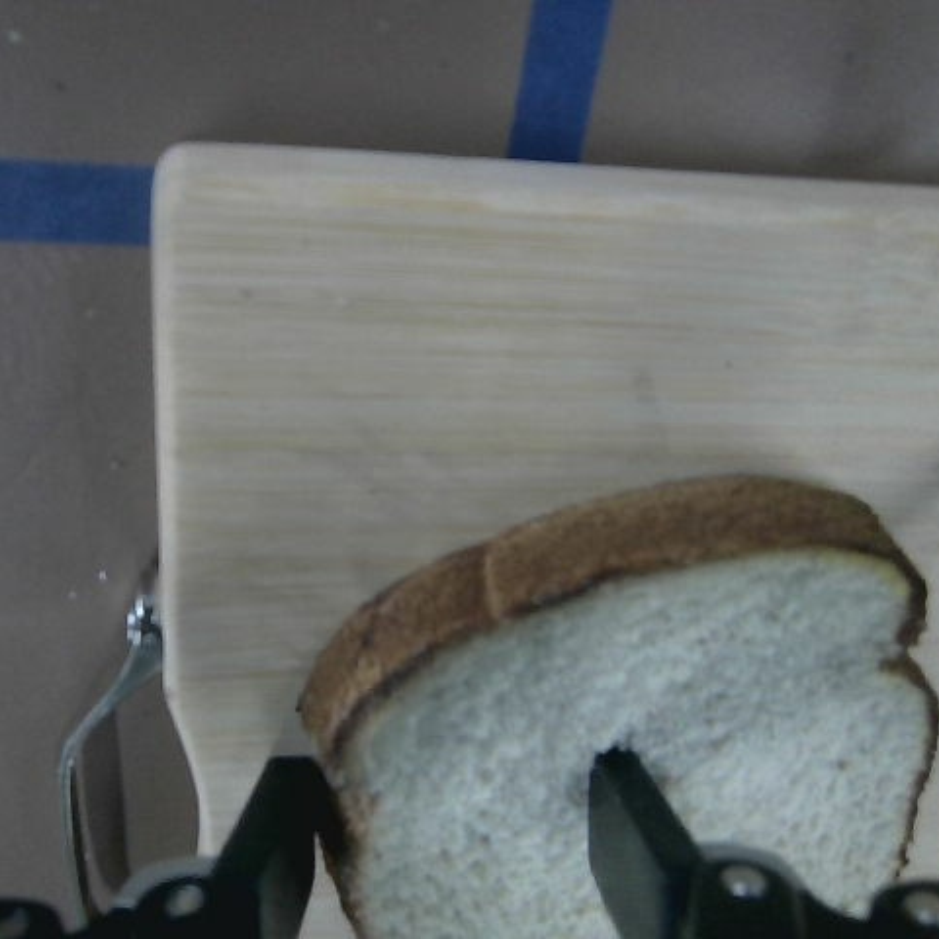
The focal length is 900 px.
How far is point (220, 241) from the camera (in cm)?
10.3
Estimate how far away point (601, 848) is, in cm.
14.8
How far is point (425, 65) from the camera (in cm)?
10.7
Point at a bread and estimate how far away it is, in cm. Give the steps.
Position in the image: (722, 626)
Edges: (317, 746), (922, 678)
Apparent span = √((922 - 317)² + (746 - 678)²) = 609 px
True span ≈ 9.5 cm
Distance from the camera = focal length · true span / apparent span = 900 · 9.5 / 609 = 14.0 cm
